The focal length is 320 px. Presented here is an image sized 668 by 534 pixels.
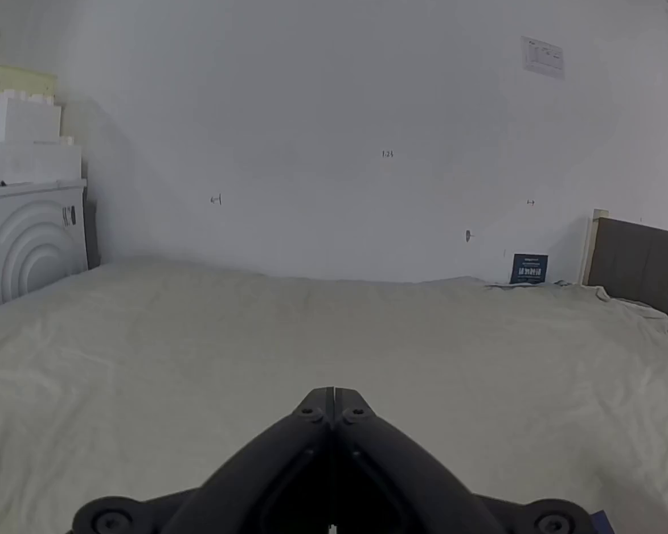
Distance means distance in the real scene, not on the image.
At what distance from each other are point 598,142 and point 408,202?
97.0 centimetres

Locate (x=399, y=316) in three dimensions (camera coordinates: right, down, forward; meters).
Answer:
(0.172, 0.132, 0.833)

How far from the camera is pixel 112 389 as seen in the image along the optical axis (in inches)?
16.83

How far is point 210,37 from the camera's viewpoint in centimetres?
102.2

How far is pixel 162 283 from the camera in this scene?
0.944 metres

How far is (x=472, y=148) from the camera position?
1.103 m

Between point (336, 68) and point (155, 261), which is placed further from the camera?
point (155, 261)

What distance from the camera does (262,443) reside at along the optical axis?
0.249 feet

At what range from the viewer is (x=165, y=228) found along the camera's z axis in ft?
4.010

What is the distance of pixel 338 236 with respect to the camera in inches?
47.41

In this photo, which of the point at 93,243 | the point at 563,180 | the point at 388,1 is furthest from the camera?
the point at 93,243

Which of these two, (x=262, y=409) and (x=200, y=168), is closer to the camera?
(x=262, y=409)

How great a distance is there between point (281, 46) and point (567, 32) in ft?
4.194

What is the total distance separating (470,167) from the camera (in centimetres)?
112.2

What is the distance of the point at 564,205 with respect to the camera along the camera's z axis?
1.135m

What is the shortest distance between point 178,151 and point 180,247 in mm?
394

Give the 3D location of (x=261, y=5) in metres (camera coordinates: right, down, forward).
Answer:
(-0.292, -1.037, 0.983)

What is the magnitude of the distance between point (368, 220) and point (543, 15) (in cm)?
124.3

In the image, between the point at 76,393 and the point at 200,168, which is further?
the point at 200,168

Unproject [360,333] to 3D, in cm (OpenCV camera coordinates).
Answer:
(6.1, 15.3, 73.0)

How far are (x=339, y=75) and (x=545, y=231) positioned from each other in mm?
1048

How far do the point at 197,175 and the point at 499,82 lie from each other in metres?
1.257

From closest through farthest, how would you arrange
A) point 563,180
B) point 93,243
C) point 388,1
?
point 388,1 → point 563,180 → point 93,243
